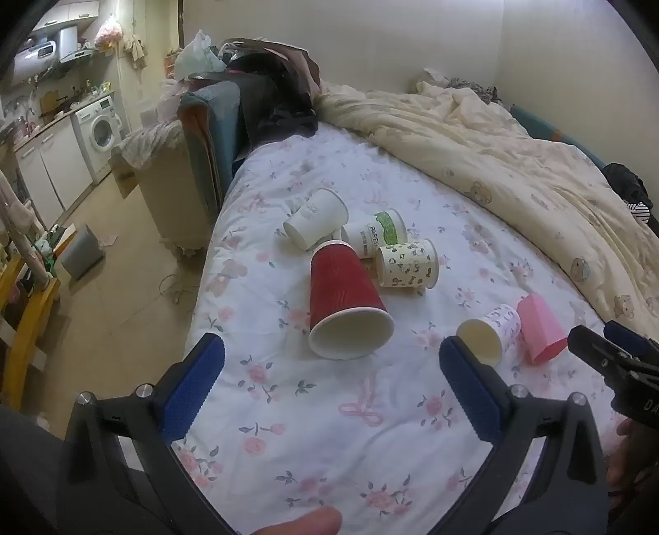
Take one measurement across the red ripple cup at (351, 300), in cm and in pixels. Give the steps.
Physical size: about 7.3 cm
Opposite edges: (310, 299), (381, 301)
Size in the image = sqrt((381 - 310)^2 + (301 - 299)^2) = 71 px
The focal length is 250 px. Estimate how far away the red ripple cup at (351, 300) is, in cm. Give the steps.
Distance = focal length * physical size / size in the image = 250 * 7.3 / 71 = 25.7 cm
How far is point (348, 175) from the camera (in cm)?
54.2
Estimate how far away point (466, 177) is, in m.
0.506
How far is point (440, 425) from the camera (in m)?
0.218
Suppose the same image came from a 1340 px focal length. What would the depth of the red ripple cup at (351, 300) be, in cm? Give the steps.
Distance = focal length * physical size / size in the image = 1340 * 7.3 / 71 = 137.8 cm
